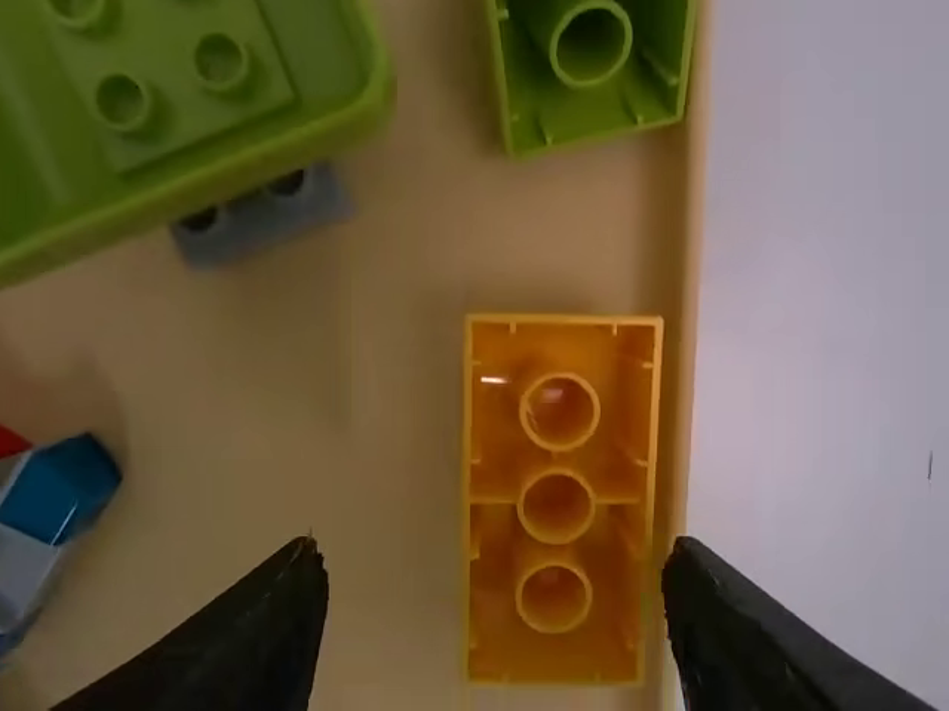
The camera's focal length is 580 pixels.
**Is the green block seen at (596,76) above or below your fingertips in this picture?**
above

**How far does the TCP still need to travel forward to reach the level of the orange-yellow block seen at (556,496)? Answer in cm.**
0.9

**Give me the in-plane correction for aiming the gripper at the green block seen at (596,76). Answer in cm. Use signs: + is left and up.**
(-1.8, +7.3)

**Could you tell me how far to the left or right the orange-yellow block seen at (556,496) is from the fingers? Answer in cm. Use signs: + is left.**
-1.1

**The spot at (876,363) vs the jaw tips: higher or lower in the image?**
higher

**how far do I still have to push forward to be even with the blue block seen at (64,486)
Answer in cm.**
1.4

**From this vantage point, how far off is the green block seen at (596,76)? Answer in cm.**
9.5

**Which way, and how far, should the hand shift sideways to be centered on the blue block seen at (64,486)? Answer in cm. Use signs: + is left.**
+7.7

